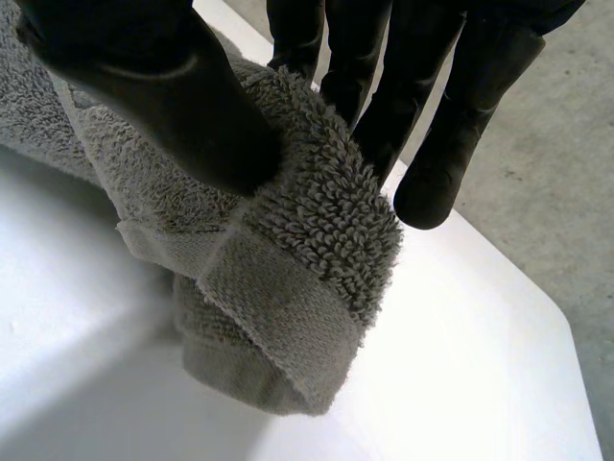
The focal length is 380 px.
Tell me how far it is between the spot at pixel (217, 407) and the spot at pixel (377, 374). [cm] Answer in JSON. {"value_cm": 13.2}
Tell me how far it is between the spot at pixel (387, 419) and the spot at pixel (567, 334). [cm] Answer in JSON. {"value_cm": 47.2}
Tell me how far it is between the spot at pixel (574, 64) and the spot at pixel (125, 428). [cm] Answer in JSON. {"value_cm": 69.2}
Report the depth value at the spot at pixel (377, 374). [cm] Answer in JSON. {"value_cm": 28.5}
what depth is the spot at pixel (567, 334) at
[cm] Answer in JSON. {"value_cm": 57.9}
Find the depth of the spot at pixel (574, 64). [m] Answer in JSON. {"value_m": 0.547}
